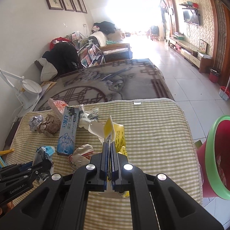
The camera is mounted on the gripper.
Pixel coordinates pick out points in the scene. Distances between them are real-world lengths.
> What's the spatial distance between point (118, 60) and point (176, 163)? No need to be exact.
I get 78 inches.
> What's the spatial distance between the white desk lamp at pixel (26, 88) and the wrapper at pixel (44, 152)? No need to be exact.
I get 23 inches.
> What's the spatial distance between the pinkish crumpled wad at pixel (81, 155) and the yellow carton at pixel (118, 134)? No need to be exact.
I get 5 inches.
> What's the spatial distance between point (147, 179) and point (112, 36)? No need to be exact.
I get 133 inches.
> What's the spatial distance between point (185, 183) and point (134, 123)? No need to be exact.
I get 9 inches.
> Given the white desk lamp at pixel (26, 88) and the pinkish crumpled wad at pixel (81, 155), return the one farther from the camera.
It's the white desk lamp.
